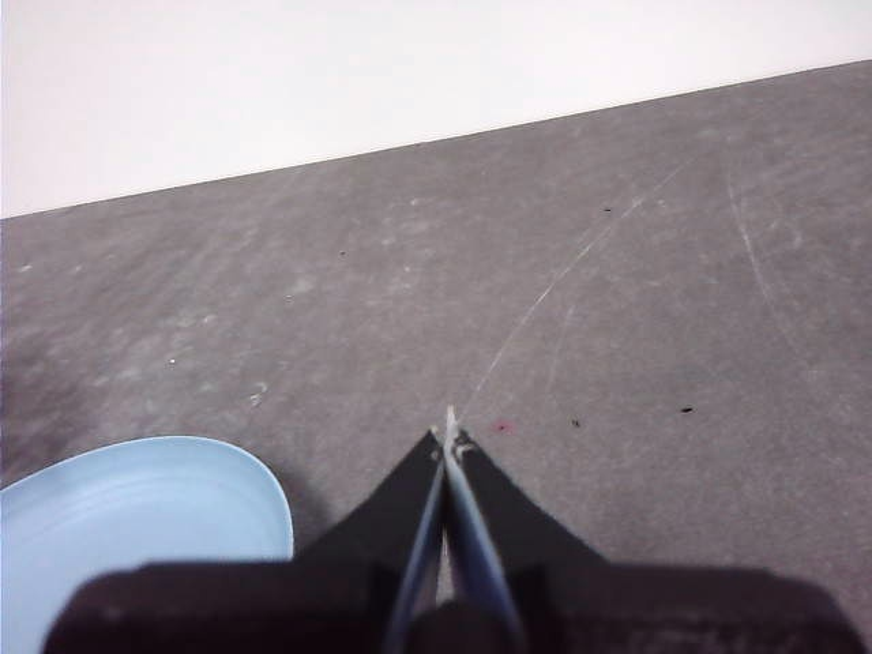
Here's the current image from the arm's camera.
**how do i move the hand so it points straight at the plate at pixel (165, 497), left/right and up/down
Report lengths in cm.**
Left 14.1 cm, then down 12.0 cm

